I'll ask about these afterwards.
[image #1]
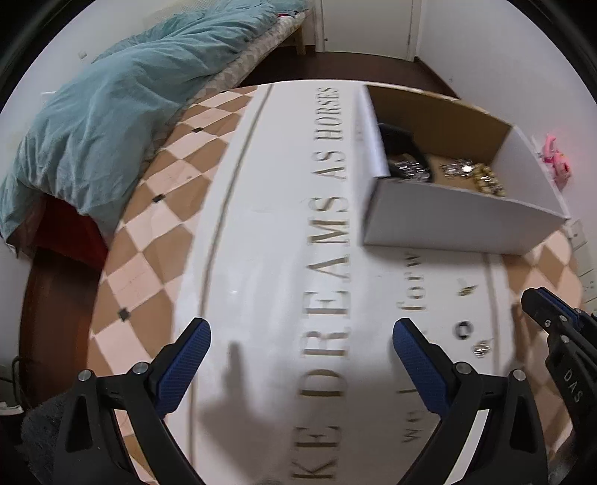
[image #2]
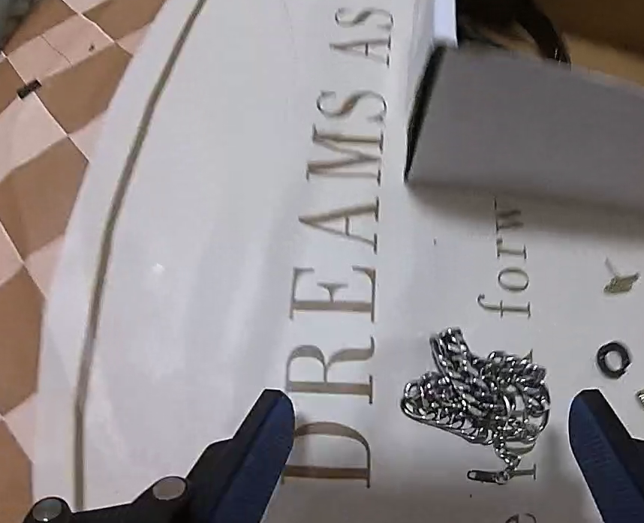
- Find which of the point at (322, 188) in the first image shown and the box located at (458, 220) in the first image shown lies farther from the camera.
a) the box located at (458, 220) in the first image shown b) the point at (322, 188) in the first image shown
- b)
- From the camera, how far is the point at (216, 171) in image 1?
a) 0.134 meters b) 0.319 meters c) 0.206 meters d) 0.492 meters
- c)
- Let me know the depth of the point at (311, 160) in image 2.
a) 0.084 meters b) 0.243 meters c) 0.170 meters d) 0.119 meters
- c)
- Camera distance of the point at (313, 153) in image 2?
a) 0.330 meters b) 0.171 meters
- b)
